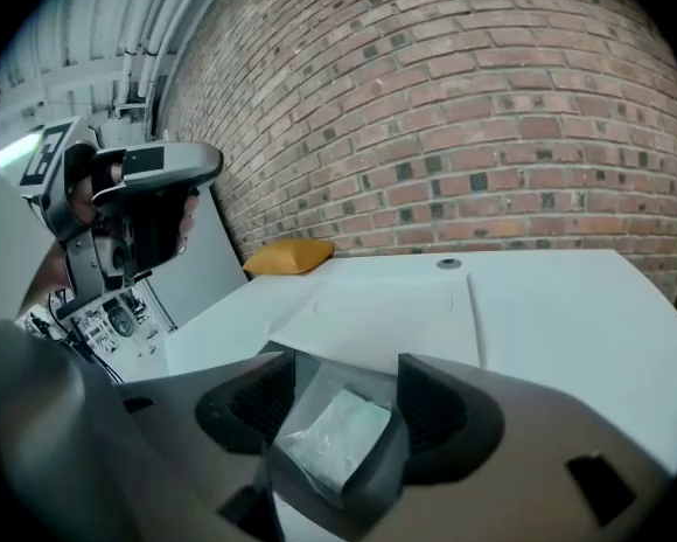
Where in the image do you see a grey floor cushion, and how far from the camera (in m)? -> Not in frame.
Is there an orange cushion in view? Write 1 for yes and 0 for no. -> 1
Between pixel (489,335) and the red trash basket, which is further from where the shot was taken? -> Can't see any red trash basket.
